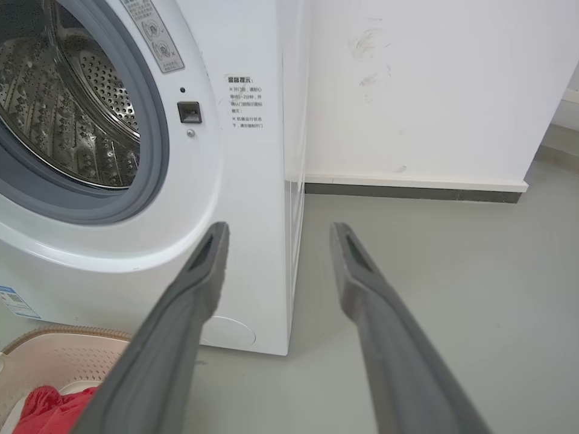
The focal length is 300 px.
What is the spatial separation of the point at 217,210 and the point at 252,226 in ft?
0.155

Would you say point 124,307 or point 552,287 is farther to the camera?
point 552,287

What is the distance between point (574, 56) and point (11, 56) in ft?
3.942

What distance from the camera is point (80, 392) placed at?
514mm

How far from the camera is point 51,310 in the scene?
0.577 m

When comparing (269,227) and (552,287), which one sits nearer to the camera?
(269,227)

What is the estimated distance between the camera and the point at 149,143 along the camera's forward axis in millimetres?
327

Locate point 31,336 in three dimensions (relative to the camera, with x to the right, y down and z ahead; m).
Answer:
(-0.426, 0.197, 0.456)

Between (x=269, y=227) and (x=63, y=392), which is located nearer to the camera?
(x=269, y=227)

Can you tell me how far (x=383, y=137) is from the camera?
35.19 inches

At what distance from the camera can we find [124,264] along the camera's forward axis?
0.459m

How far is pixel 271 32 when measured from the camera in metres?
0.235

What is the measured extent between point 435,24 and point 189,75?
2.254 ft

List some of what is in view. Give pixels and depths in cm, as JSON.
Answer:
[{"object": "cream basket", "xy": [41, 356], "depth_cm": 47.9}]

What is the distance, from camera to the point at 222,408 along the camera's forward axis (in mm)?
520

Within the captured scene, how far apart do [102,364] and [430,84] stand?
975 millimetres

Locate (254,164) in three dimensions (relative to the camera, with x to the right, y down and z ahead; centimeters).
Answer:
(-3.7, -5.6, 31.0)

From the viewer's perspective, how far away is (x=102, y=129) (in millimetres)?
687
